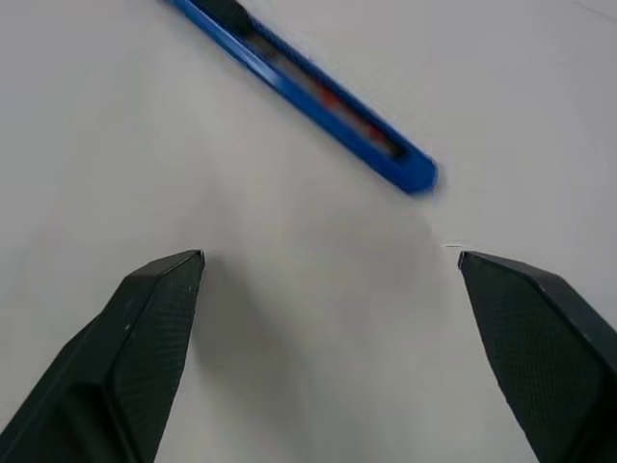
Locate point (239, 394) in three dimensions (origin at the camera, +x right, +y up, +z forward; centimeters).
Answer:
(-1.8, -4.2, 9.7)

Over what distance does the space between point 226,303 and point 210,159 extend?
43 mm

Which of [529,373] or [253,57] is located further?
[253,57]

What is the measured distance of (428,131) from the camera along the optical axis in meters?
0.123

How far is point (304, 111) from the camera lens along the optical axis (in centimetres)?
12.0

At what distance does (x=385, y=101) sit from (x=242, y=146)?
4.9cm

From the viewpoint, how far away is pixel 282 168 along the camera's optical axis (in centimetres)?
11.5

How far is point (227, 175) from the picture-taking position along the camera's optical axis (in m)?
0.113

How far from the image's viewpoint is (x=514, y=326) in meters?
0.076

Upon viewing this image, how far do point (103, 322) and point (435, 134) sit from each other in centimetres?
10.7

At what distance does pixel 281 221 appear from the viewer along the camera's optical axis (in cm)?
11.1

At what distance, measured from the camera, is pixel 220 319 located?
0.334 ft

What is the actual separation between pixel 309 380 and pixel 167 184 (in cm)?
6.8

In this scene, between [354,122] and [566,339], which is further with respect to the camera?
[354,122]

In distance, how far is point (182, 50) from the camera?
0.121 m

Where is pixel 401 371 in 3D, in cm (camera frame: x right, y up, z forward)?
(2.5, -3.7, 10.0)

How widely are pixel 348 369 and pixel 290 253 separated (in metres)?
0.035

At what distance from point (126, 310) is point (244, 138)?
2.65 inches

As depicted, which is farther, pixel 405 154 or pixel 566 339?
pixel 405 154

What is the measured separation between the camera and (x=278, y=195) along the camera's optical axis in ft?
0.370

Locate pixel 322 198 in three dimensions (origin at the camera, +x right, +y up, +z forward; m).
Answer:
(0.004, 0.010, 0.114)
